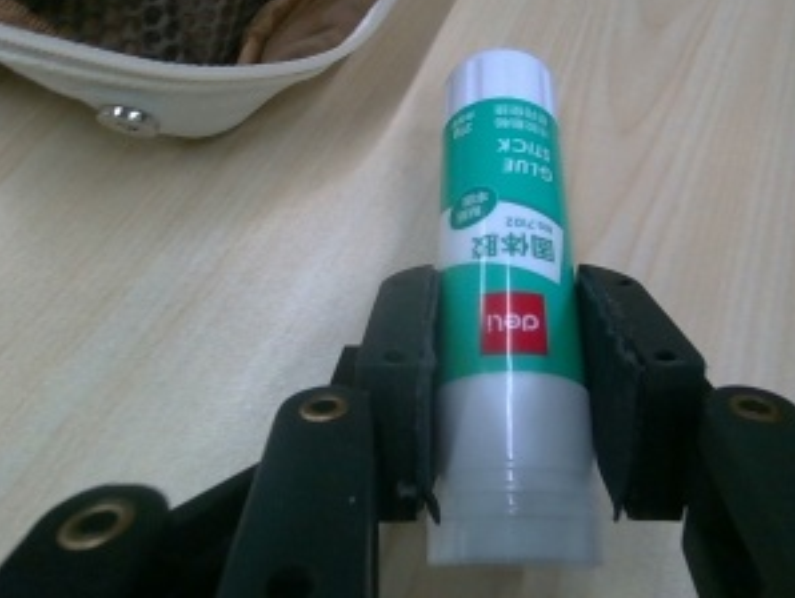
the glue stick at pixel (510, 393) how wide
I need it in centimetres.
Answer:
2.1 cm
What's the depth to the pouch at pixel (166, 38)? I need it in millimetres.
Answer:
118 mm
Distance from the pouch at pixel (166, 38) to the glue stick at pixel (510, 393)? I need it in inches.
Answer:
3.9 in
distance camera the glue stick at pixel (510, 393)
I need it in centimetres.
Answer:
8.2 cm
